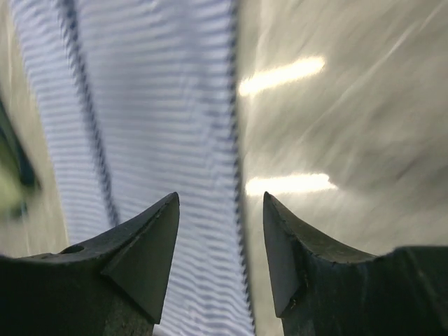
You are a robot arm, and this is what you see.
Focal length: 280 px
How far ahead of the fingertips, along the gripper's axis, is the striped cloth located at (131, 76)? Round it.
Something like 14 cm.

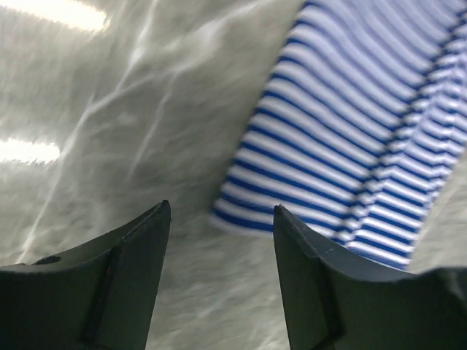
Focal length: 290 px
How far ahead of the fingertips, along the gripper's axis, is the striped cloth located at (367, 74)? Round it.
Something like 8 cm.

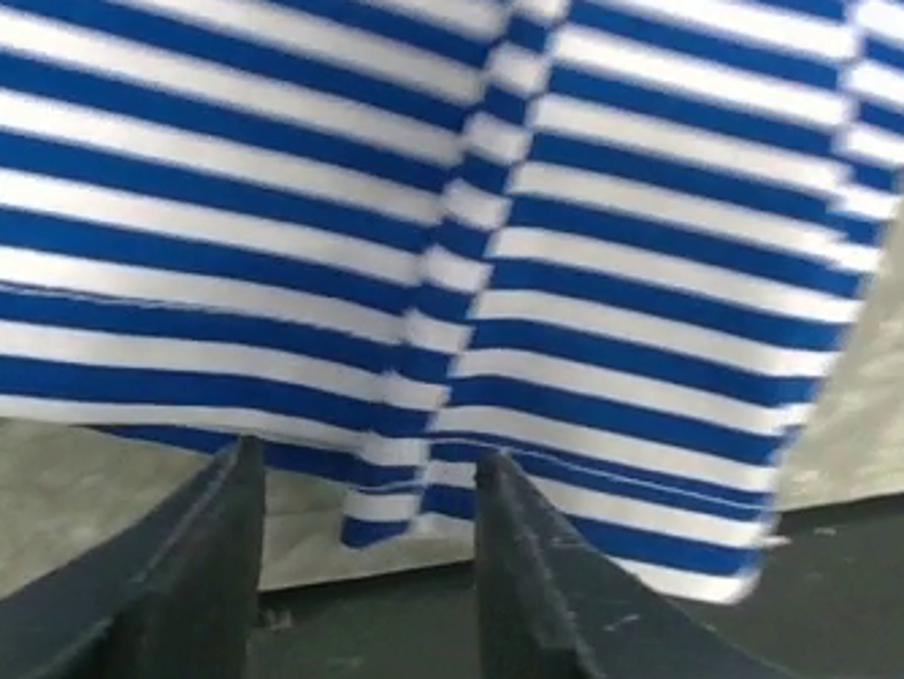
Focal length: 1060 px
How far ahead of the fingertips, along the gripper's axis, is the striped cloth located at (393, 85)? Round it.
Something like 5 cm.

